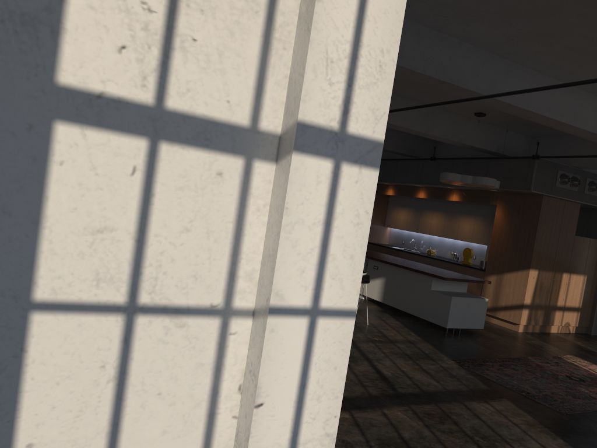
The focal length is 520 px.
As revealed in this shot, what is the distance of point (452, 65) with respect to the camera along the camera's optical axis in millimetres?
5955

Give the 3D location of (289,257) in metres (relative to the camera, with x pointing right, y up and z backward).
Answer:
(-0.12, -0.08, -1.97)

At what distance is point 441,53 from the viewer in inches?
231

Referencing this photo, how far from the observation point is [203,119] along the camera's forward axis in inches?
74.2

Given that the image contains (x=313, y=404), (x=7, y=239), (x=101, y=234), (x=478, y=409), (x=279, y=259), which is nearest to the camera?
(x=7, y=239)

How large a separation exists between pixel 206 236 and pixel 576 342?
9866 mm

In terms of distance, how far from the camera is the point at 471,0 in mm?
4888

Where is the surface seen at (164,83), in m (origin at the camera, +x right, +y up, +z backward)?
(-0.54, 0.53, -1.80)

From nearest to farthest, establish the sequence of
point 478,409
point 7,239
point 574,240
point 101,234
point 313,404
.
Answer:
point 7,239, point 101,234, point 313,404, point 478,409, point 574,240

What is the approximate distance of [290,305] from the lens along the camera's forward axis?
2001 mm

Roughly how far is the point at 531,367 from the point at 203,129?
694cm

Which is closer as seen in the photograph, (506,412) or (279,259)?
(279,259)

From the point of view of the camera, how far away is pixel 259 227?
2.04 metres

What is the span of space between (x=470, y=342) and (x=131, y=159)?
7.72 meters

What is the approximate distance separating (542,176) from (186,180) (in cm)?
912

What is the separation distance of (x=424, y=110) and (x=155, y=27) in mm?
8239

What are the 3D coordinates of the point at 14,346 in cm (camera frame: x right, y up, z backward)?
(-99, -36, -167)

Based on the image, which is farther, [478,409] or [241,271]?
[478,409]

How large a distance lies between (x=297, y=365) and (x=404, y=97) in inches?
310

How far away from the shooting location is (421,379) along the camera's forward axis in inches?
240

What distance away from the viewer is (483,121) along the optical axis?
1014 cm

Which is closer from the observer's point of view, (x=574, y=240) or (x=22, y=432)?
(x=22, y=432)

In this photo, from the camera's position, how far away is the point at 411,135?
13.0 meters
